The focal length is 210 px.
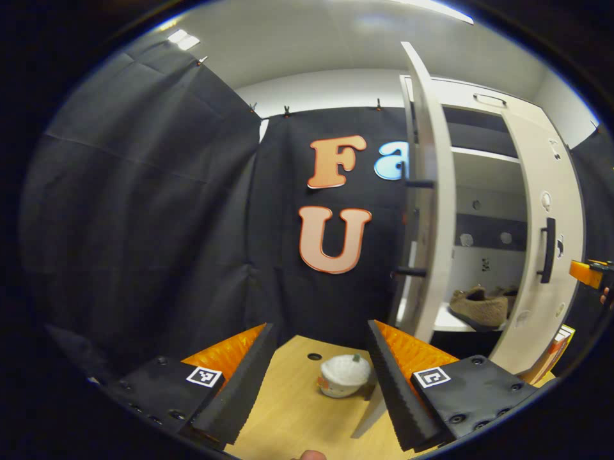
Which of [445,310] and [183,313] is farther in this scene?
[183,313]

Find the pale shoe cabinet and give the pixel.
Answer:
[488, 103]

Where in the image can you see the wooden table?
(297, 408)

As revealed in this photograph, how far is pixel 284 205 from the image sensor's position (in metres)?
1.093

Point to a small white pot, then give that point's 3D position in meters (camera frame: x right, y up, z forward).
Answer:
[345, 375], at (0.101, -0.489, 0.449)

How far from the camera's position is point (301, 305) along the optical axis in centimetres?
101.8

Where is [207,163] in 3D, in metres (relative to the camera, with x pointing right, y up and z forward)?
(-0.463, 0.348, 0.819)

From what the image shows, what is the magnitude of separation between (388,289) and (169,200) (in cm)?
103.5

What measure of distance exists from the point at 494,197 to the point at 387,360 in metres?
0.794

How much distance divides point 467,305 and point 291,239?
0.857m

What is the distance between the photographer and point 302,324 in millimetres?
1014

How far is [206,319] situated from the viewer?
83.2cm

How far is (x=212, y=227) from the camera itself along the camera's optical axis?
2.948ft

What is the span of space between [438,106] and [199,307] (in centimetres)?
109.3

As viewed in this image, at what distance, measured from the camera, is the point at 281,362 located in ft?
2.415

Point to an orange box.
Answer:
(556, 351)

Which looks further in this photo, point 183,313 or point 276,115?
point 276,115

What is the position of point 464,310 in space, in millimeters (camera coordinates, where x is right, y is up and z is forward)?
(408, -243, 380)

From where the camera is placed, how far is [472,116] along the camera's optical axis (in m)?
0.383

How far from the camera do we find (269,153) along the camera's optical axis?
113.5cm

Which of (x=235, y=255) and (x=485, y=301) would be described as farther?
(x=235, y=255)
